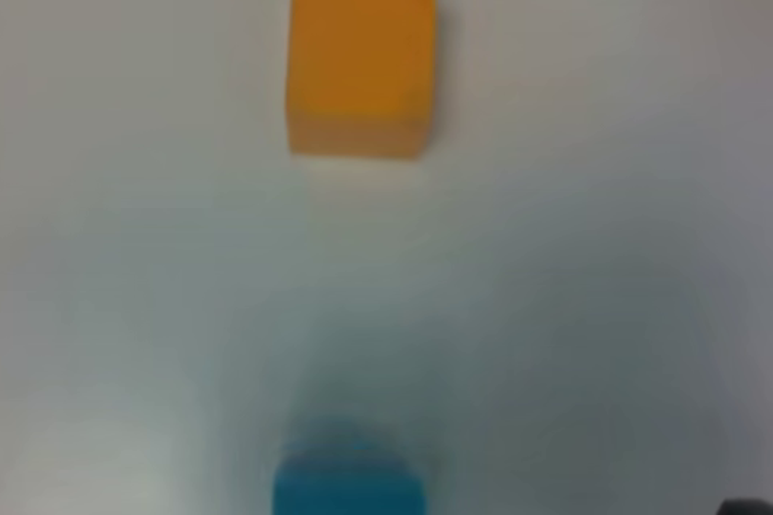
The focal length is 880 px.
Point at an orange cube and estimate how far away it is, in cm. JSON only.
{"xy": [361, 64], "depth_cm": 24.3}
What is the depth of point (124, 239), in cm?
27.5
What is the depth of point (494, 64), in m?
0.283
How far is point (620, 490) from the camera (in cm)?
26.7
